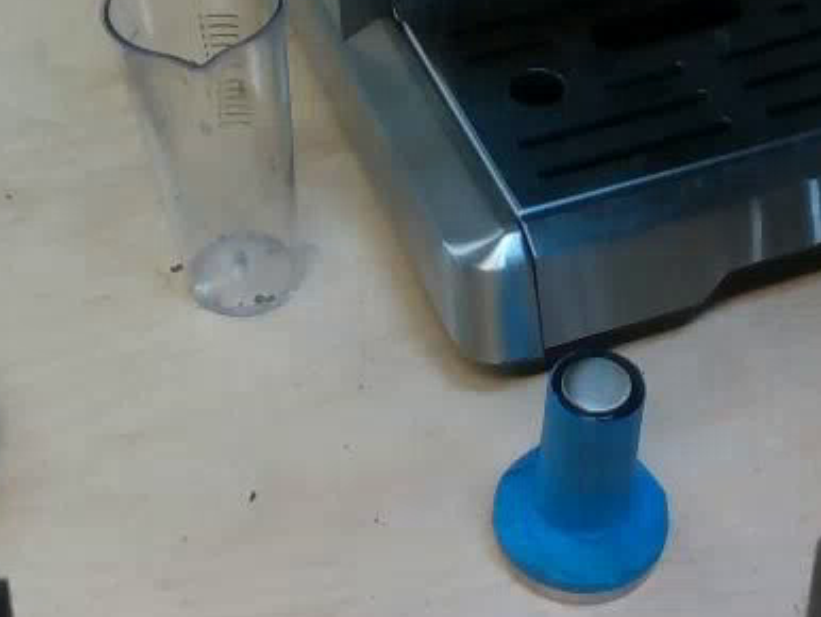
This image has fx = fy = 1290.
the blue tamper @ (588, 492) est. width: 4.2 centimetres.
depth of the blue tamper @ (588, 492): 34.6 centimetres.
